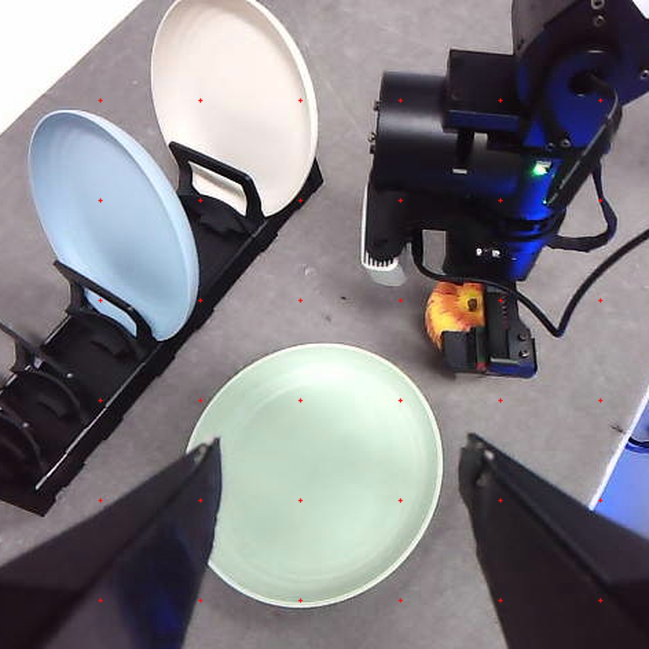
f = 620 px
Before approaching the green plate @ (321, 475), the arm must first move 17 mm left and 203 mm down.
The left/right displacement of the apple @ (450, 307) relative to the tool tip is 81 mm right.
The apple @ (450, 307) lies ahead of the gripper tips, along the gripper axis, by 331 mm.
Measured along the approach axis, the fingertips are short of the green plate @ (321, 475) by 300 mm.
